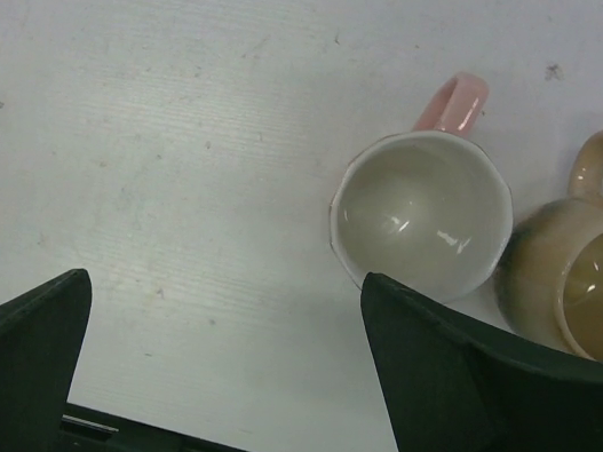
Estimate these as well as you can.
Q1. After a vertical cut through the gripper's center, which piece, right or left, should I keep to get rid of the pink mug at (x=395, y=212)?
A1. left

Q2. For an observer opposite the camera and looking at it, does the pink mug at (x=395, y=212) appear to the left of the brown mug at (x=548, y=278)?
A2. no

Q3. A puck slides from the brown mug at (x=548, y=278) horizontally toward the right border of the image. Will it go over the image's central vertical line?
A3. no

